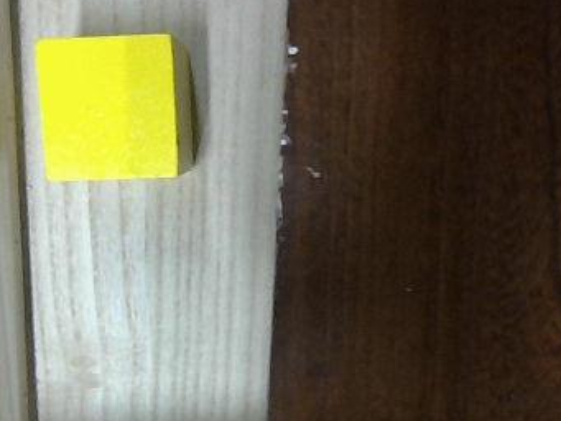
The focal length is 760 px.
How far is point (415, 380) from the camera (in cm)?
25.8
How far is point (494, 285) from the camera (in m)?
0.252
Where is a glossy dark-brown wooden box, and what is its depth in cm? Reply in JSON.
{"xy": [527, 242], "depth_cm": 24.9}
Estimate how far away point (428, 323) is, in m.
0.254
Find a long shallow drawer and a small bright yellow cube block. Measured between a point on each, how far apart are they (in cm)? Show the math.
Long shallow drawer: at (150, 341), depth ≈ 34.5 cm
Small bright yellow cube block: at (112, 106), depth ≈ 27.3 cm
Difference across the image ≈ 8.7 cm
Depth difference = 34.5 − 27.3 = 7.2 cm
Total distance = √(difference across the image² + depth difference²) = √(8.7² + 7.2²) = 11.3 cm
